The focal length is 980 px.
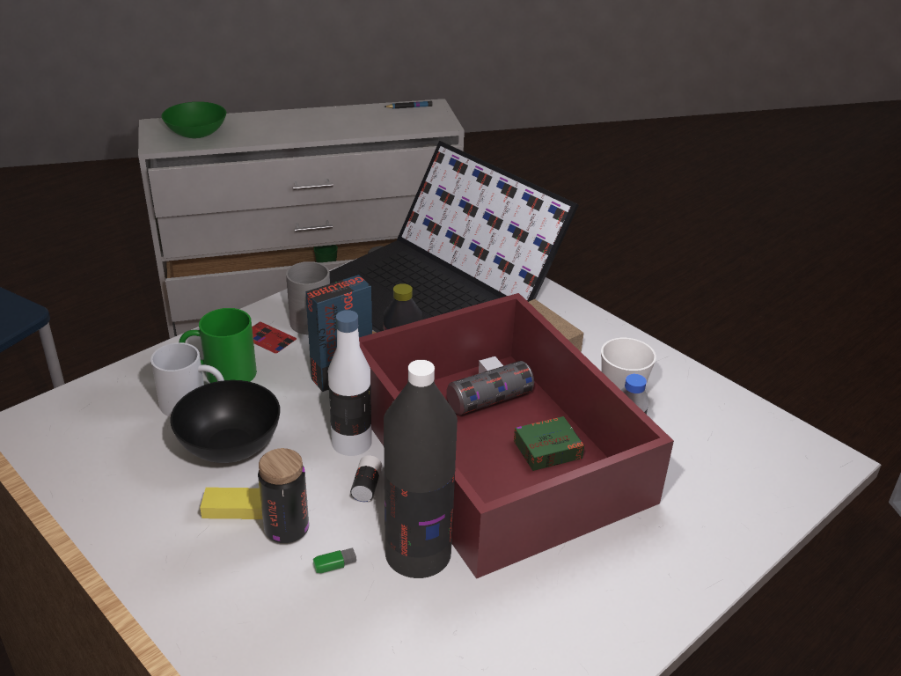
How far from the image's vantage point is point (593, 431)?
1.47 meters

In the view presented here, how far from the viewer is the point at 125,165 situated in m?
4.07

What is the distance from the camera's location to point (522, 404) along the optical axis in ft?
5.08

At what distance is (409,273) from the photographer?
1.83 metres

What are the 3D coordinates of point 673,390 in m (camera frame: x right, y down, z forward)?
(0.364, 0.086, 1.594)

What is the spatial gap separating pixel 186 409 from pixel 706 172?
3212mm

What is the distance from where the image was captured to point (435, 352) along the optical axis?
61.37 inches

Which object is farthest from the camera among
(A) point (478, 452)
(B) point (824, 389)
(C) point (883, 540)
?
(B) point (824, 389)

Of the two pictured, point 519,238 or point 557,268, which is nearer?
point 519,238

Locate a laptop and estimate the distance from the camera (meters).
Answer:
(466,238), 1.833 meters

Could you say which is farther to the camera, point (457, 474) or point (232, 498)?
point (232, 498)

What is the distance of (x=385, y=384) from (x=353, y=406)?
5.6 centimetres

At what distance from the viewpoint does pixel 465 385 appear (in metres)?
1.50

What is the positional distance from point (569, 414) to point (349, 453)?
349 mm

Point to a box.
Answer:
(548, 443)

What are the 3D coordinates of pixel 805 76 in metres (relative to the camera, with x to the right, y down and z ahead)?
(1.711, -1.261, 4.702)

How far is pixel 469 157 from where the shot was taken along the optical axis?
1.85 meters

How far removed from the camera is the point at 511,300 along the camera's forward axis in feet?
5.18

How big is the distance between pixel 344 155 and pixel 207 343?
1107 millimetres
